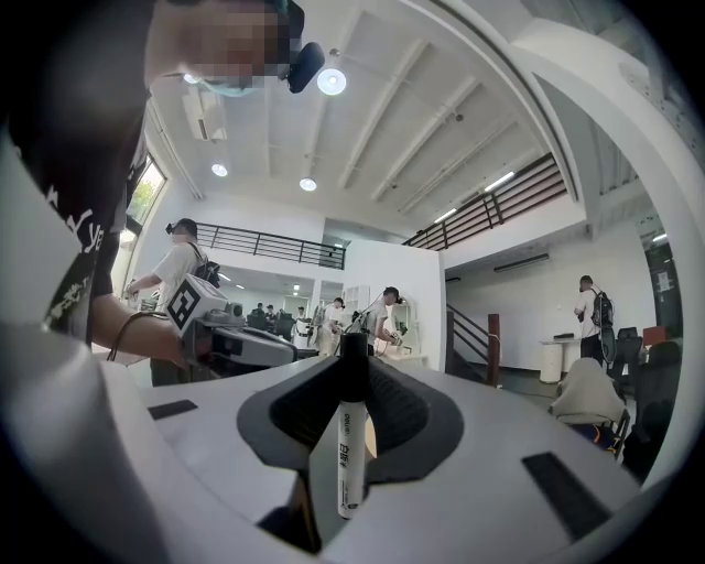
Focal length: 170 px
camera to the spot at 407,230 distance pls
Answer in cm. 722.3cm.
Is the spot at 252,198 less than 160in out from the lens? No.
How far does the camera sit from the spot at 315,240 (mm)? 5866mm.
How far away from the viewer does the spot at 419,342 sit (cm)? 197.6cm.
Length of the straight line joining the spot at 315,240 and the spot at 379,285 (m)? 3.581m.
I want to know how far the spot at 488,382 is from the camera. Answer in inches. 84.0in.
